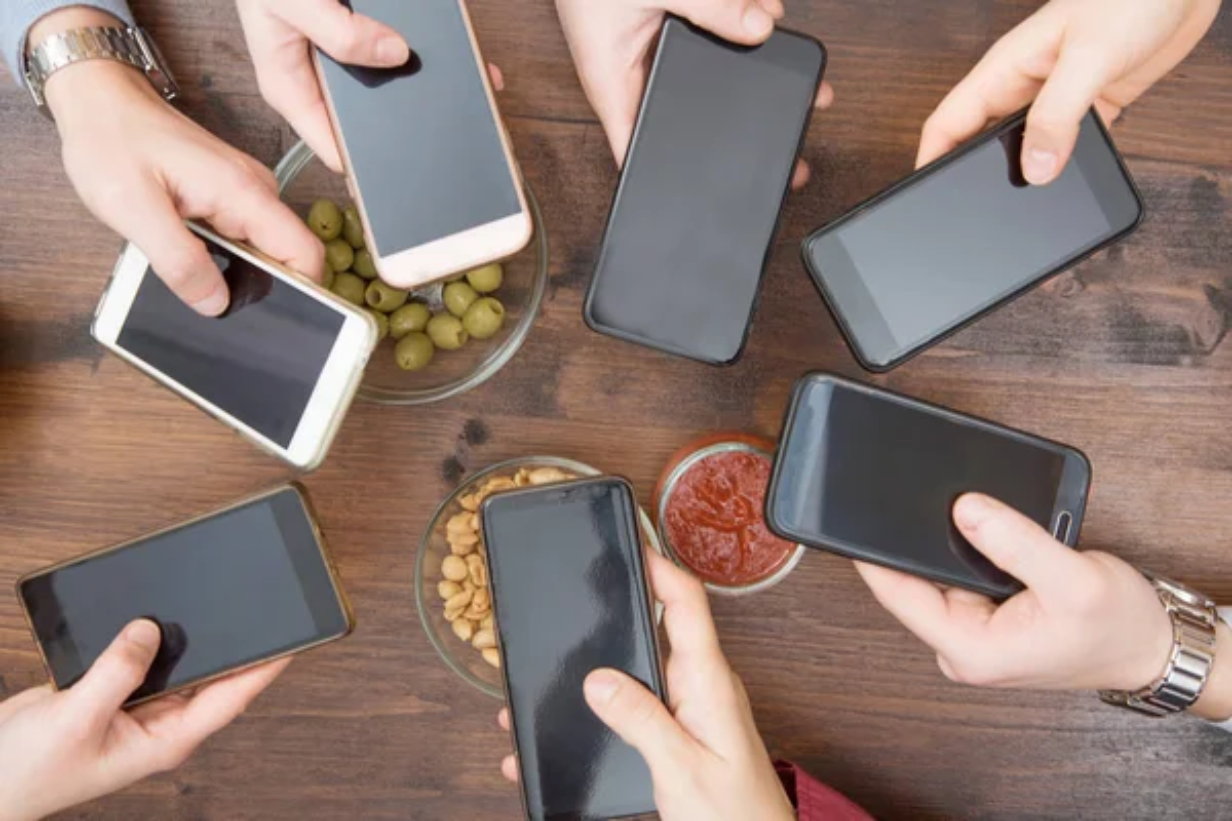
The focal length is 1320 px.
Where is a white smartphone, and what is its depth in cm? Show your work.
Location: (245, 347)
Edges: (107, 290), (354, 393)
Size in pixels = sqrt((354 - 107)**2 + (393 - 290)**2) = 268 px
Physical size ~ 12.5 cm
Depth = focal length * physical size / size in pixels = 1320 * 12.5 / 268 = 61.6 cm
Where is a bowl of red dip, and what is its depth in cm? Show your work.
Location: (723, 516)
Edges: (697, 442), (750, 592)
Size in pixels = sqrt((750 - 697)**2 + (592 - 442)**2) = 159 px
Physical size ~ 8.1 cm
Depth = focal length * physical size / size in pixels = 1320 * 8.1 / 159 = 67.2 cm
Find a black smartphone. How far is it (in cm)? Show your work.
Location: (705, 189)
Edges: (651, 345), (775, 33)
Size in pixels = sqrt((775 - 651)**2 + (345 - 33)**2) = 336 px
Physical size ~ 16.0 cm
Depth = focal length * physical size / size in pixels = 1320 * 16.0 / 336 = 62.9 cm
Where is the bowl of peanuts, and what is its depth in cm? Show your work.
Location: (469, 571)
Edges: (438, 651), (534, 456)
Size in pixels = sqrt((534 - 438)**2 + (651 - 456)**2) = 217 px
Physical size ~ 11.0 cm
Depth = focal length * physical size / size in pixels = 1320 * 11.0 / 217 = 66.9 cm
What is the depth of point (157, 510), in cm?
68.8
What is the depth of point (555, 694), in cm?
62.5
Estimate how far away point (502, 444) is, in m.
0.69
